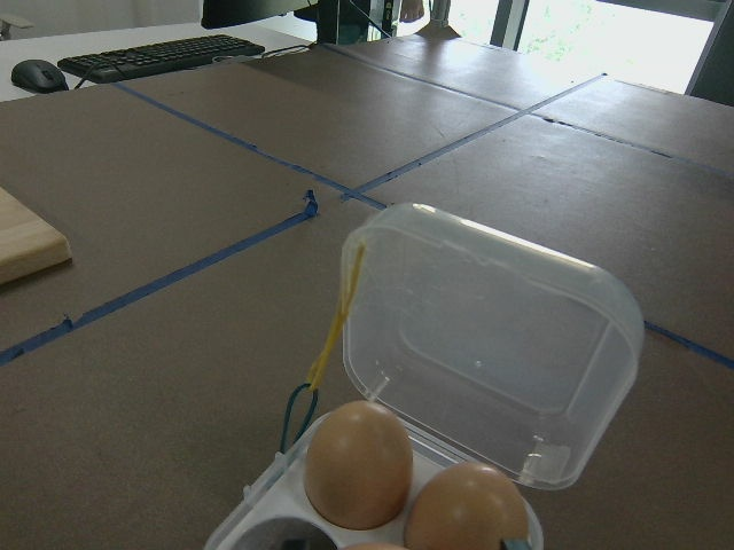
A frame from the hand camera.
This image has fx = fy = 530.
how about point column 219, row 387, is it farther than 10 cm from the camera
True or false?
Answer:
True.
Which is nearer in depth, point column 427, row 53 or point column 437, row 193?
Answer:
Point column 437, row 193.
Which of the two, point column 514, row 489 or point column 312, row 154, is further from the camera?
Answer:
Point column 312, row 154.
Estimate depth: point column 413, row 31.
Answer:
Approximately 127.9 cm.
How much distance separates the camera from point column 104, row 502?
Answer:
Approximately 22.9 cm.
